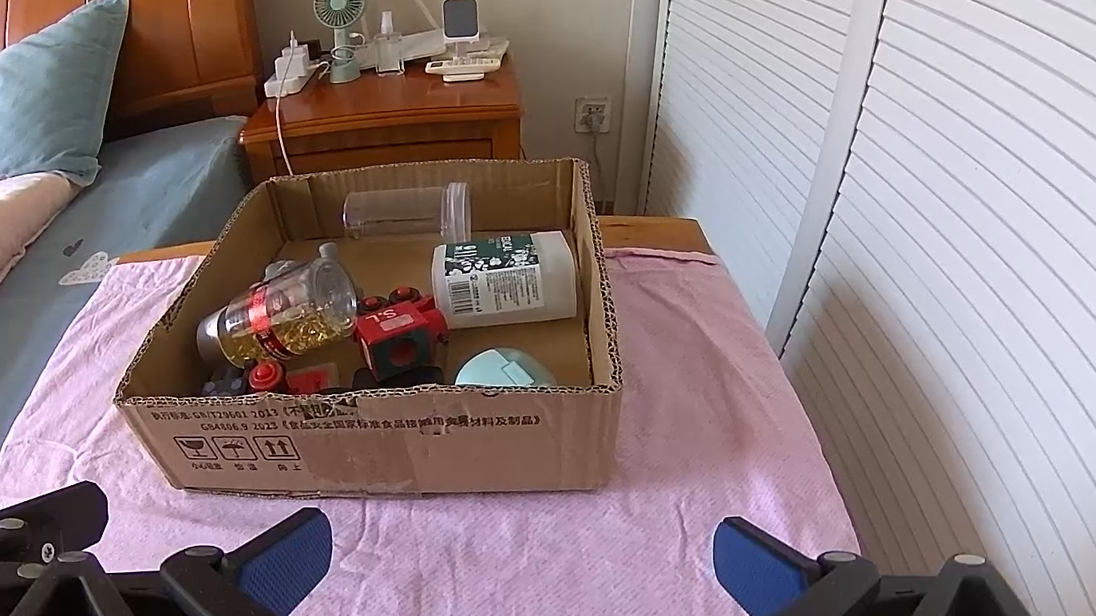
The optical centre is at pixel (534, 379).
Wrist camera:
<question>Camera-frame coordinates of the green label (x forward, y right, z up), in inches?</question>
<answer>(13.2, -0.4, 2.2)</answer>
